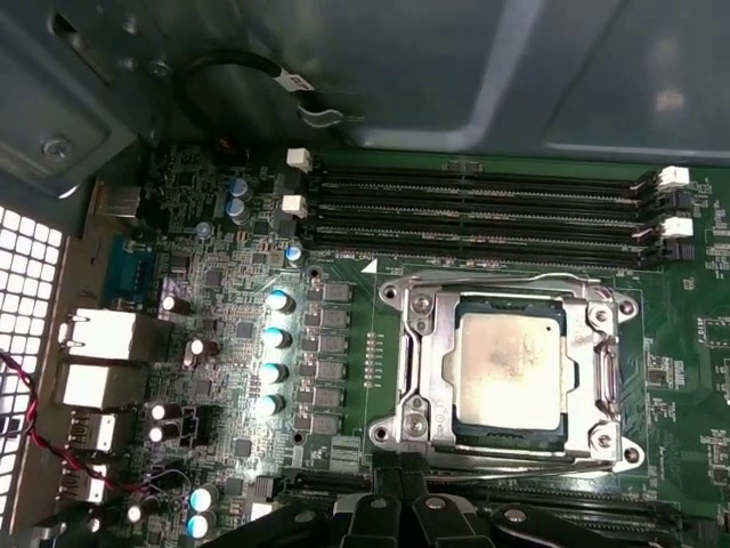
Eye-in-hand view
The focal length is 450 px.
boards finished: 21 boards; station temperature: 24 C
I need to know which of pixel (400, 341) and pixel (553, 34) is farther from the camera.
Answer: pixel (400, 341)
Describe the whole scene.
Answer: A green motherboard is mounted inside a grey metal case, with a silver processor held in a metal socket frame and black memory slots above and below it. Capacitors, small chips and metal connectors fill the left side, next to a perforated panel and a twisted red and black wire. The dark jaws of a gripper reach in from the bottom edge.
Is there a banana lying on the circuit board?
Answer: No, there isn't.
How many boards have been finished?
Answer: 21 boards
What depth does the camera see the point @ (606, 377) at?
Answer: around 16.9 cm
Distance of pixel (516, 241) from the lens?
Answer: around 18.6 cm
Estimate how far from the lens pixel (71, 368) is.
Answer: around 15.7 cm
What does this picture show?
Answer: It shows the inside of a computer case, with a green motherboard, a processor in its metal socket and black memory slots.
